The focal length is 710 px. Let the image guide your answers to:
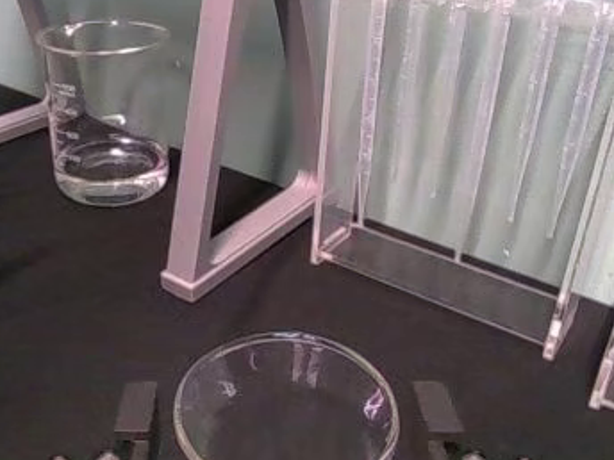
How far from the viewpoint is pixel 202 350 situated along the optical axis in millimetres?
380

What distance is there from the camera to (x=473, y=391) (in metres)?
0.368

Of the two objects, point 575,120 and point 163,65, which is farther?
point 163,65

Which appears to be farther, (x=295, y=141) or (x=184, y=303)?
(x=295, y=141)

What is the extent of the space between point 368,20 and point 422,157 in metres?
0.106

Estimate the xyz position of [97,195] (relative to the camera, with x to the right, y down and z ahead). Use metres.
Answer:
(-0.152, -0.025, 0.500)

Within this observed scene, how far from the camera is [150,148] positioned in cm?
51.1

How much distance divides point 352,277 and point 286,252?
0.049m

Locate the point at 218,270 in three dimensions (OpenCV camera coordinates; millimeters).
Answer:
(-54, 24, 424)

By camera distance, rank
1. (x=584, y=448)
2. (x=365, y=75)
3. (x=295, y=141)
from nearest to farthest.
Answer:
(x=584, y=448)
(x=365, y=75)
(x=295, y=141)

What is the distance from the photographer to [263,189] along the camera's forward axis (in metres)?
0.544

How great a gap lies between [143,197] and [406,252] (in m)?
0.195

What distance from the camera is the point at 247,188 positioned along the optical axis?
1.790 feet

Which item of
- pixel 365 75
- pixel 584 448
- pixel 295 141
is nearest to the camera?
pixel 584 448

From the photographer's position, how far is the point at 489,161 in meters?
0.439

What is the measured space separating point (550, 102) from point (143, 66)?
0.848 ft

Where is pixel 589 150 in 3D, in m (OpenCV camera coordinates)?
(0.157, -0.045, 0.403)

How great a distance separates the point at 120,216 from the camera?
0.492m

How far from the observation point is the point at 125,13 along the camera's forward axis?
58.3cm

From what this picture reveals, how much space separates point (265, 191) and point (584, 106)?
0.240 meters

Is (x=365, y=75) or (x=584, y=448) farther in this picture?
(x=365, y=75)

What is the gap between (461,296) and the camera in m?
0.428

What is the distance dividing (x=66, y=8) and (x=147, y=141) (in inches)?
8.20
